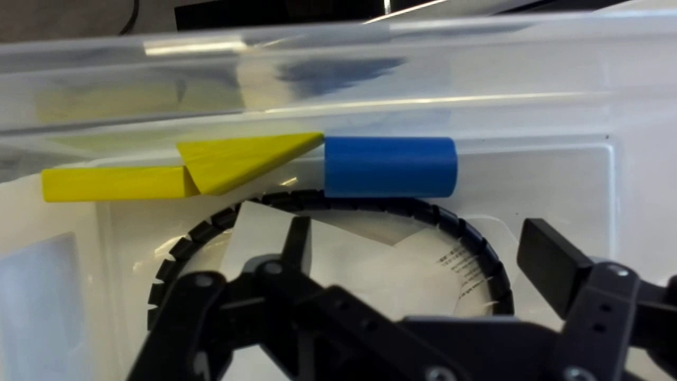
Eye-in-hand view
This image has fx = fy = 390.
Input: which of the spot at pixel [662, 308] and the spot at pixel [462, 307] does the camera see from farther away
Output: The spot at pixel [462, 307]
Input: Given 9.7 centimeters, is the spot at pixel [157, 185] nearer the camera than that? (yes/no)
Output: No
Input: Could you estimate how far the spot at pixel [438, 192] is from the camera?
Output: Approx. 18.4 centimeters
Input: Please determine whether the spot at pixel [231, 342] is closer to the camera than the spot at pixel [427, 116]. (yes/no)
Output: Yes
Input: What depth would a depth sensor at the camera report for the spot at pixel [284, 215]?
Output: Approx. 20.3 centimeters
